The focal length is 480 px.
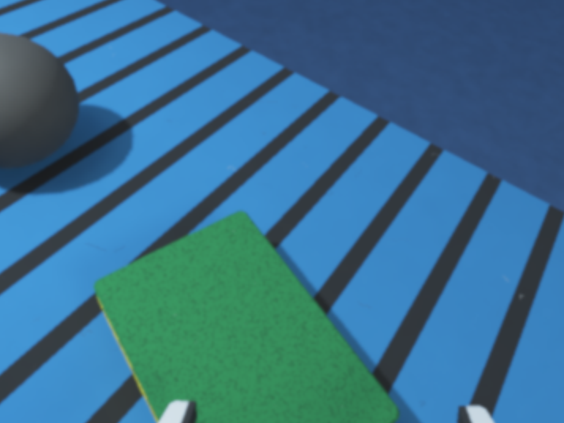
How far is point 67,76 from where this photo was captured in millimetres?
238

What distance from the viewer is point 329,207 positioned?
25.9cm

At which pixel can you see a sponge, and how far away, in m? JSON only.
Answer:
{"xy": [245, 374], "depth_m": 0.177}

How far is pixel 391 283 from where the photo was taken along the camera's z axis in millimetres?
233

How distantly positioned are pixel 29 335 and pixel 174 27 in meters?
0.24

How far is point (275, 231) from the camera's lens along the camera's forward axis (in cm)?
24.7

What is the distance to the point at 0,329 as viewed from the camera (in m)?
0.21

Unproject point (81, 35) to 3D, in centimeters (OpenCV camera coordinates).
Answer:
(-14.2, -12.6, 33.5)

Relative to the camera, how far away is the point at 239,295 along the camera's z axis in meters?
0.20

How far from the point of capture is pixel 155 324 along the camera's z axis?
186 millimetres

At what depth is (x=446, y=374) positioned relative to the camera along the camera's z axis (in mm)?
209

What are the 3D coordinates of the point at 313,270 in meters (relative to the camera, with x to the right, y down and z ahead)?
(0.016, 0.028, 0.235)
